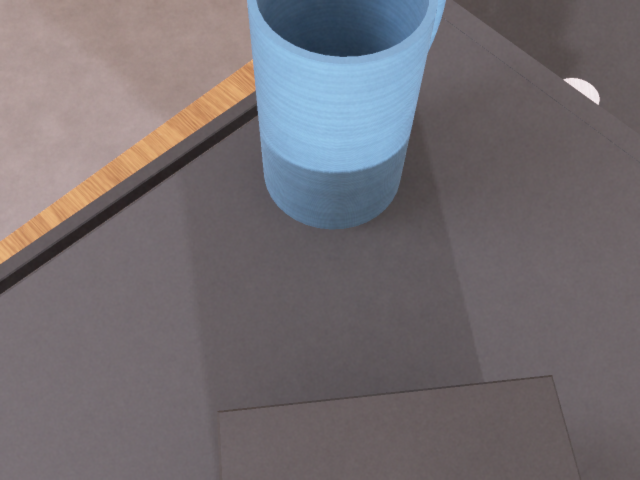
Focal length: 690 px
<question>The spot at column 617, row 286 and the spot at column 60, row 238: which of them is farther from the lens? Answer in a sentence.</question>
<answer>Seen from the camera, of the spot at column 617, row 286 and the spot at column 60, row 238 the further one is the spot at column 60, row 238.</answer>
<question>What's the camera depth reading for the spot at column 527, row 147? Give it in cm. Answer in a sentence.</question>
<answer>In this image, the depth of the spot at column 527, row 147 is roughly 33.9 centimeters.</answer>
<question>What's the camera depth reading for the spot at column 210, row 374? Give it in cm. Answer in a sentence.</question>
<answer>Relative to the camera, the spot at column 210, row 374 sits at a depth of 28.2 centimeters.</answer>
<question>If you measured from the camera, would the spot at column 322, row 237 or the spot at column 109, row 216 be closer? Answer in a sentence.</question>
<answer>Between the spot at column 109, row 216 and the spot at column 322, row 237, the nearer to the camera turns out to be the spot at column 322, row 237.</answer>
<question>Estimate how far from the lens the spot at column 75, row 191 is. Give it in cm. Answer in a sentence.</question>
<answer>The depth of the spot at column 75, row 191 is 68.3 centimeters.</answer>
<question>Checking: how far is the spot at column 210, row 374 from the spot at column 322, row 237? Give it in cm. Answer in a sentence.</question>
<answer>The direct distance between the spot at column 210, row 374 and the spot at column 322, row 237 works out to 7.8 centimeters.</answer>
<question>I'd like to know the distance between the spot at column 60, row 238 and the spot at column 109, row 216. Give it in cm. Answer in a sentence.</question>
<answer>The segment joining the spot at column 60, row 238 and the spot at column 109, row 216 has a length of 4.0 centimeters.</answer>
